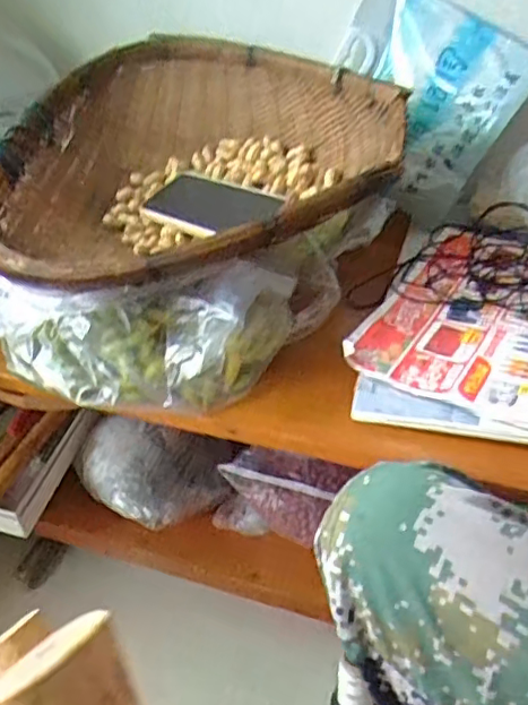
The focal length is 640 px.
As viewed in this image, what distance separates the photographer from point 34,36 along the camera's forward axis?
3.441 ft

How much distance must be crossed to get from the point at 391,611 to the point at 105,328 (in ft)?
1.080

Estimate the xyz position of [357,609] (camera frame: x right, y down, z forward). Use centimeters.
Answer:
(6.1, 16.8, 41.7)

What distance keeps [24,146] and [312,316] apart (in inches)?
15.61

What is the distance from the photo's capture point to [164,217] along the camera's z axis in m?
0.686

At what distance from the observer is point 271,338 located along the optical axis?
23.93 inches

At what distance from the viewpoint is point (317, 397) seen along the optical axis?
0.579m

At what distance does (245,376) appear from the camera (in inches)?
23.06

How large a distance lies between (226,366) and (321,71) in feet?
1.324

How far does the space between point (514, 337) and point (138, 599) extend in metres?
0.742

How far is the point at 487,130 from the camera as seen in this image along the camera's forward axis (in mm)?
725

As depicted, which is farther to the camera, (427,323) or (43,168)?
(43,168)

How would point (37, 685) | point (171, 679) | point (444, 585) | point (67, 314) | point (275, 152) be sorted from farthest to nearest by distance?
point (171, 679)
point (275, 152)
point (67, 314)
point (444, 585)
point (37, 685)

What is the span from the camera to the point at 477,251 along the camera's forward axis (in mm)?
688

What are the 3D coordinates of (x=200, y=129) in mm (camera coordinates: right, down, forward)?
(-81, -285, 827)

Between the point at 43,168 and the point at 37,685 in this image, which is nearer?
the point at 37,685

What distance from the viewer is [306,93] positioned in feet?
2.558

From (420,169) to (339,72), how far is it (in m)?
0.144

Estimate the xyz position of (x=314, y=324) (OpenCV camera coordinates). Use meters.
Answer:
(0.051, -0.028, 0.643)

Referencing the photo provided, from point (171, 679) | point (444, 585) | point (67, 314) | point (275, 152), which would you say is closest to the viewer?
point (444, 585)

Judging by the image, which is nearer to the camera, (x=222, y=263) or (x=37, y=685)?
(x=37, y=685)

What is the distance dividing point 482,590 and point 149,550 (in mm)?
502

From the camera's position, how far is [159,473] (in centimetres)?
81.0
